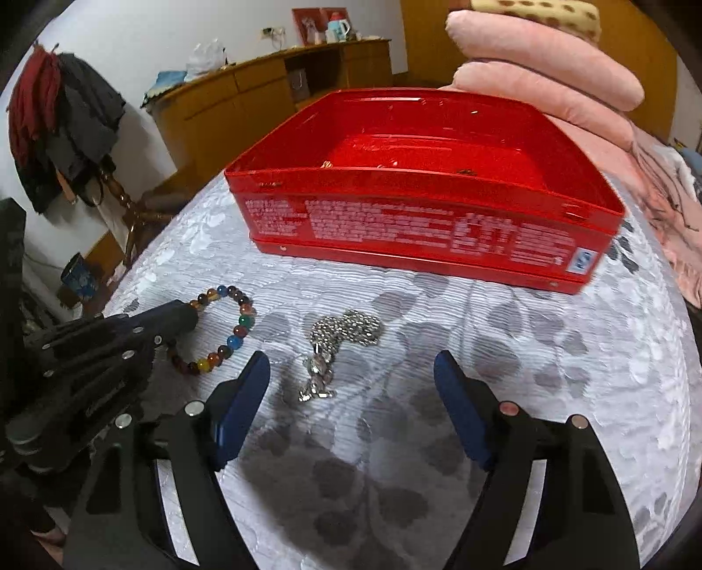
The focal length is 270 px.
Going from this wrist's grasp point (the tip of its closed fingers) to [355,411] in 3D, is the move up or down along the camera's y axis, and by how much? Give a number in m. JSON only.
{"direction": "down", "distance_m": 0.022}

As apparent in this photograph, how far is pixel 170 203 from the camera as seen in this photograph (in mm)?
1238

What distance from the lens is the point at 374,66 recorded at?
182.0 cm

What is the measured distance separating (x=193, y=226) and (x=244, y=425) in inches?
9.07

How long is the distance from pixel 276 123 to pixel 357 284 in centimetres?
171.8

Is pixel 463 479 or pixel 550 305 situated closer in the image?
pixel 463 479

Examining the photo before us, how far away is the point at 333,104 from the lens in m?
0.272

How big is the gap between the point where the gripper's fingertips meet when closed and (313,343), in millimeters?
25

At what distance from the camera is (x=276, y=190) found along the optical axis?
141 millimetres

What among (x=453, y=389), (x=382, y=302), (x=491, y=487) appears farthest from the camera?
(x=382, y=302)

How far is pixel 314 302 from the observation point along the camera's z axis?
0.159 meters

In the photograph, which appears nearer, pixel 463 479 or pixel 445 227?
pixel 463 479

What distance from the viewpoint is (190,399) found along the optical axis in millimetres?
127

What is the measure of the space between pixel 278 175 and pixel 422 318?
0.360 feet

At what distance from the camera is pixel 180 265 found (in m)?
0.203

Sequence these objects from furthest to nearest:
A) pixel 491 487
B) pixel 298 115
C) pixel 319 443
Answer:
pixel 298 115 → pixel 319 443 → pixel 491 487

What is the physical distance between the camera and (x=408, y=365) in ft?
0.419

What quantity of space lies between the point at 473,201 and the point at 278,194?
0.103 metres

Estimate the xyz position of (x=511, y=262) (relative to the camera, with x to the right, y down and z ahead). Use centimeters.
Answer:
(9.0, -1.4, 13.3)

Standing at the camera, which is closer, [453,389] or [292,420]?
[453,389]

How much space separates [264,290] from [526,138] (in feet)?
1.068

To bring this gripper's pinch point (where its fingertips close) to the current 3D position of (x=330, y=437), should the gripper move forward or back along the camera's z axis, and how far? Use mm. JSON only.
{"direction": "back", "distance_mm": 19}

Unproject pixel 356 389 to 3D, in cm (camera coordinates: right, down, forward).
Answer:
(0.2, 4.9, 12.3)

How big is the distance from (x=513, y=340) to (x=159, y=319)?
200 millimetres

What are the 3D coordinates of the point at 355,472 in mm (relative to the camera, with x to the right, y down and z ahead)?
(1, 81, 99)

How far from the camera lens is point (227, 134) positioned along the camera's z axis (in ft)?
4.040

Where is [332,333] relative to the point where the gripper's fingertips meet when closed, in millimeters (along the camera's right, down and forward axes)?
(-12, -12, 13)
